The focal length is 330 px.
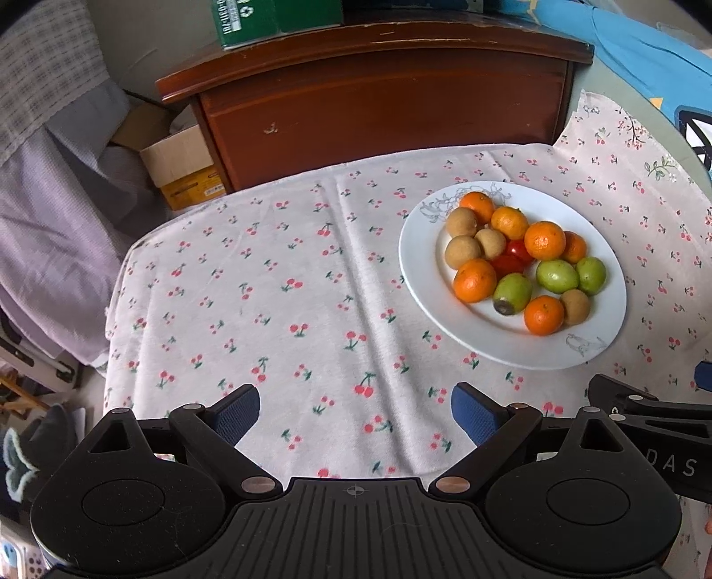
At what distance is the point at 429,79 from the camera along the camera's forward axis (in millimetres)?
281

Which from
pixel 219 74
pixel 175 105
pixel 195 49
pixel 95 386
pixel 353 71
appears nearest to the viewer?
pixel 219 74

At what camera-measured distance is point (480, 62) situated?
266 mm

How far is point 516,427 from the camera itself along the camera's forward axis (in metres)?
0.082

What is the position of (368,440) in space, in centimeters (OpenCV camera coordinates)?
(0.7, 8.1, 19.3)

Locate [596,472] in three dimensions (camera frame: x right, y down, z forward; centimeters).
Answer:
(5.4, 3.7, 5.4)

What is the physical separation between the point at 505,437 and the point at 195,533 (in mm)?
77

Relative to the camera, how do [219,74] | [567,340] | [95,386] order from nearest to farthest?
1. [567,340]
2. [219,74]
3. [95,386]

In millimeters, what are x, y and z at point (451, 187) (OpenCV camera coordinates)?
(93, -117, 299)

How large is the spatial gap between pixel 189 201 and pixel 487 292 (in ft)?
1.569

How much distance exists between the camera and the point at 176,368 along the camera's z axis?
234mm

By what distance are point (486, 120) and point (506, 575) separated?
42.2cm

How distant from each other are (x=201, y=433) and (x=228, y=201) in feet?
1.051

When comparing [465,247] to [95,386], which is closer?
[465,247]

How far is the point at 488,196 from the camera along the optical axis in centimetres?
29.5

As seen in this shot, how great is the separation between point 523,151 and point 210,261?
0.390 meters

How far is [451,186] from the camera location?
0.984 ft

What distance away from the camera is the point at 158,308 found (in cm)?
27.1

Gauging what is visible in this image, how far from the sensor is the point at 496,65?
0.269 meters

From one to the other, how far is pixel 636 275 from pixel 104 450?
1.275ft

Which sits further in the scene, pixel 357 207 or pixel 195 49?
pixel 195 49

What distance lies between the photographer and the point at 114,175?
35.8 cm

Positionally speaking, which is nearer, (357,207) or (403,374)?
(403,374)
